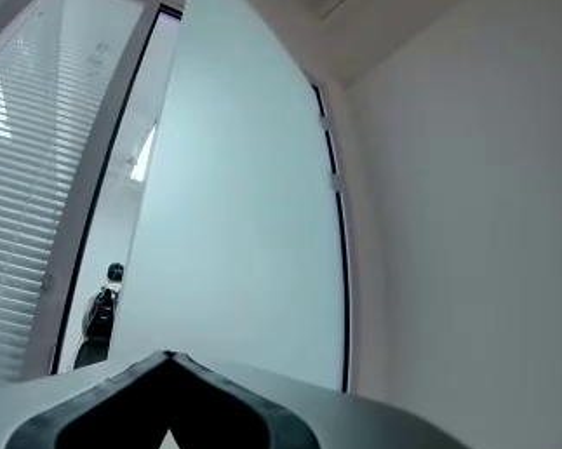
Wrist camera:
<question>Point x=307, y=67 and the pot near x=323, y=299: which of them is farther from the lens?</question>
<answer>pot not visible</answer>
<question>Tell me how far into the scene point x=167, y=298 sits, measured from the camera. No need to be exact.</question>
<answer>roughly 26 centimetres</answer>
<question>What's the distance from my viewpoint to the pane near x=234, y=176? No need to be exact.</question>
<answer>roughly 44 centimetres</answer>
